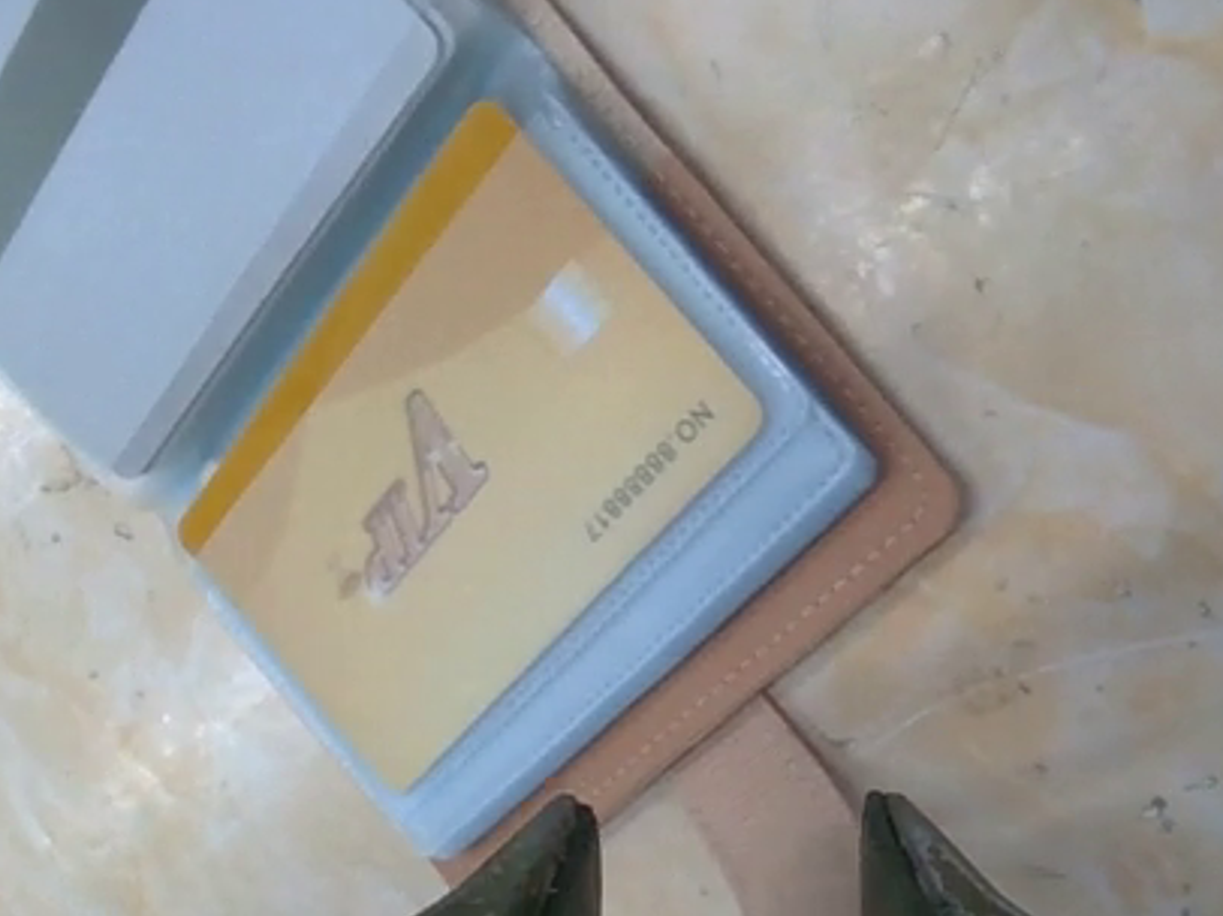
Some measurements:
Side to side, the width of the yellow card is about 53 millimetres.
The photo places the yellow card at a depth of 170 millimetres.
